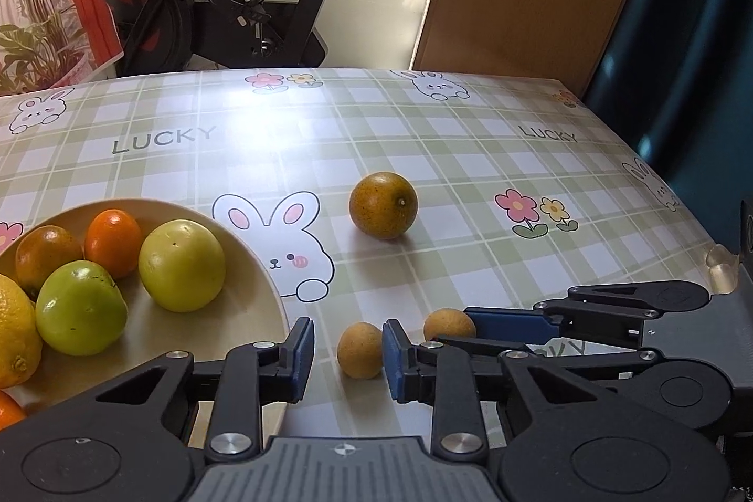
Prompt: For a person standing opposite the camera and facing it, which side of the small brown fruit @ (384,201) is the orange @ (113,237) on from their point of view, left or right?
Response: right

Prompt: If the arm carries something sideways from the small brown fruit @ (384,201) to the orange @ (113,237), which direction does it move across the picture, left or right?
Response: left

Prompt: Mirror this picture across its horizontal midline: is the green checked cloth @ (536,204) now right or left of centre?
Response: right

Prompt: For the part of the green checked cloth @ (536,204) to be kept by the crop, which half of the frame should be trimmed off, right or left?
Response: left

